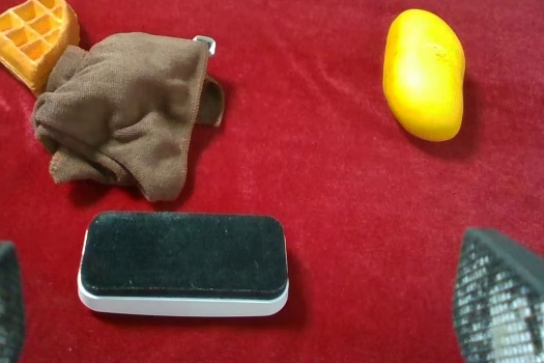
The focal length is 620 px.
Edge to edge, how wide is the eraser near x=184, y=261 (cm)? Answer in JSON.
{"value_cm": 5.7}
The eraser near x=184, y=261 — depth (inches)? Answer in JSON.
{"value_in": 13.6}
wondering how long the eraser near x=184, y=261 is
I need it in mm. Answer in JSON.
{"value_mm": 114}
